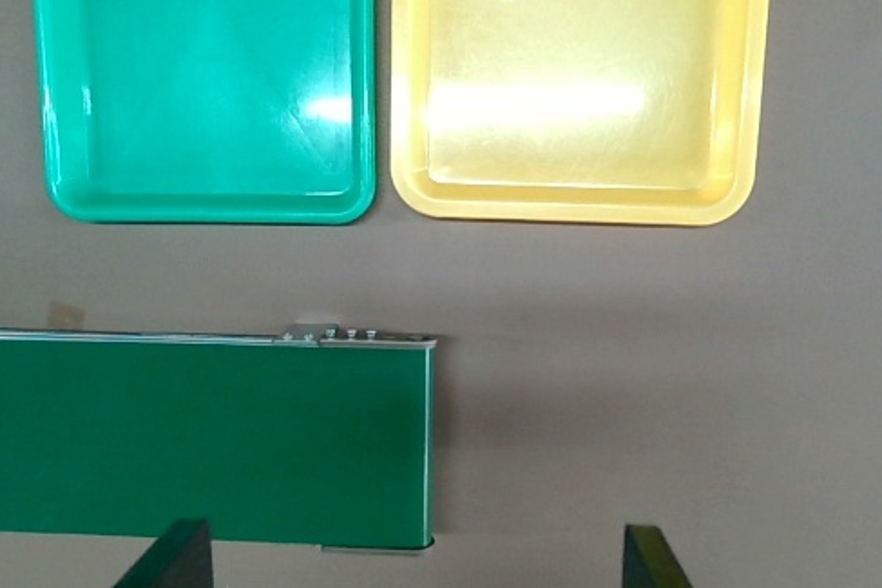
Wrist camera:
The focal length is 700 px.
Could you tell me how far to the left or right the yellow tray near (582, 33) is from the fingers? right: 0.098 meters
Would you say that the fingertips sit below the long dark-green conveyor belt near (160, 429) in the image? yes
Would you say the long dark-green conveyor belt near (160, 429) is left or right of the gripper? left
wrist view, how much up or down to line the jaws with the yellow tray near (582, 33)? up: 0.206 meters
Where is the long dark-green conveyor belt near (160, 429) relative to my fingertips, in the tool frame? left: 0.210 meters; down: 0.082 meters; forward: 0.335 meters
